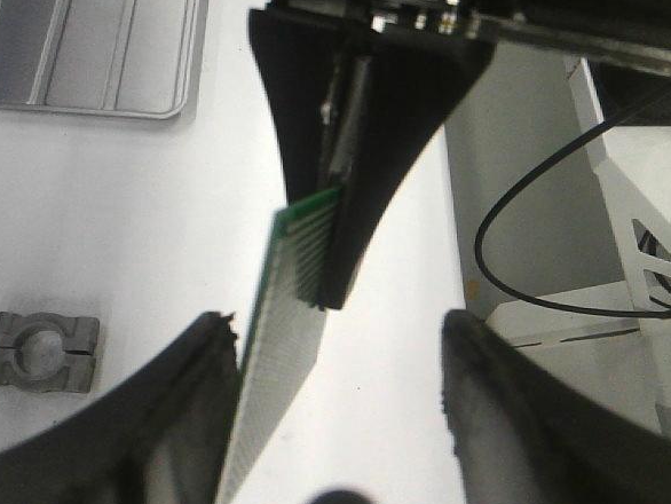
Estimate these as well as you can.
Between the spot at pixel <652, 244> and the spot at pixel <202, 251>, the one that lies farther from the camera is the spot at pixel <652, 244>.
Out of the spot at pixel <301, 340> and the spot at pixel <56, 432>, closest to the camera is the spot at pixel <56, 432>.
A straight line from the spot at pixel <167, 477> to the spot at pixel <283, 433> would be 235 millimeters long.
The 3D distance between the spot at pixel <202, 251> and the spot at pixel <56, 432> comes to 267 millimeters.
